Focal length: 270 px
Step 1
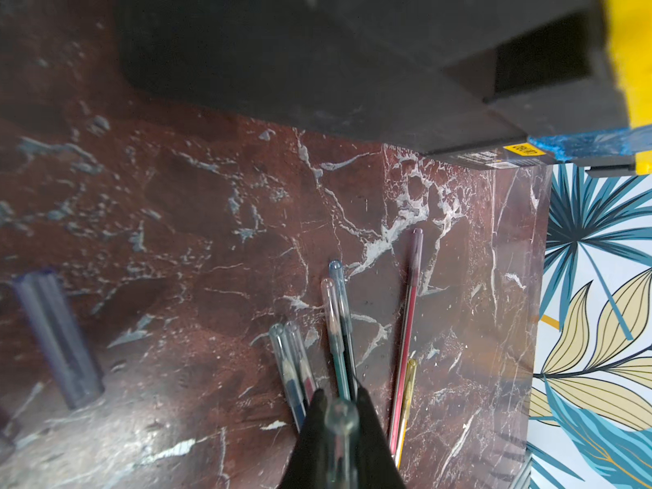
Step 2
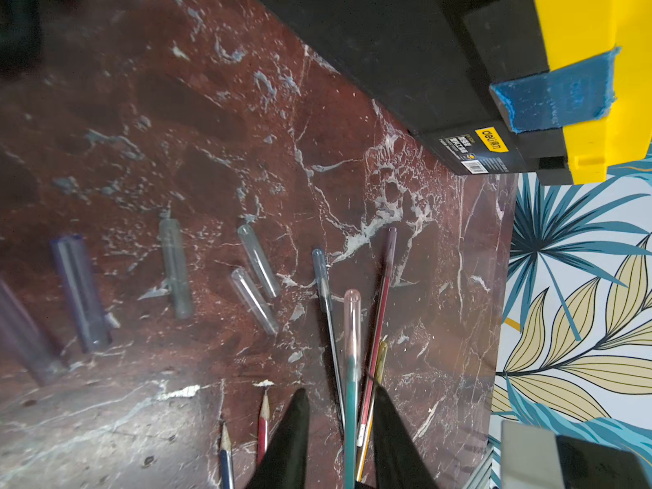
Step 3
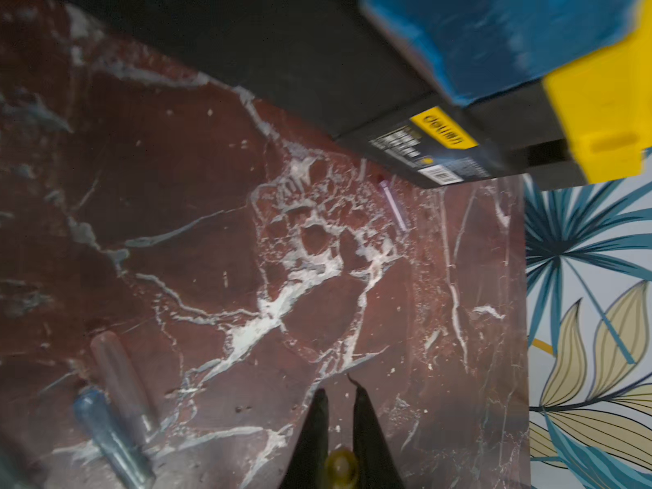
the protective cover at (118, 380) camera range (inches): 4.9
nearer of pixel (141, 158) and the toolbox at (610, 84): toolbox at (610, 84)
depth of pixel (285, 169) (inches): 7.1
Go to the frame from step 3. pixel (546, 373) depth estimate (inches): 20.9
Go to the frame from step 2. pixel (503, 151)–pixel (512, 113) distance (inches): 4.0
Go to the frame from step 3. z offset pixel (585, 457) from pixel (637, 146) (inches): 13.7
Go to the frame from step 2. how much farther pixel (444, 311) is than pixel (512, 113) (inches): 8.2
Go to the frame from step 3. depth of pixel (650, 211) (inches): 17.1
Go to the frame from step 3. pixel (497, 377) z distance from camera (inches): 16.0
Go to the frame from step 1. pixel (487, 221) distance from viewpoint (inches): 13.8
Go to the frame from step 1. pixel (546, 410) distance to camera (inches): 23.4
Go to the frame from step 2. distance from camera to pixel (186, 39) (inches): 5.6
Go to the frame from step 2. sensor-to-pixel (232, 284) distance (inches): 6.7
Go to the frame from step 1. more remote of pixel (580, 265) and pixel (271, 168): pixel (580, 265)
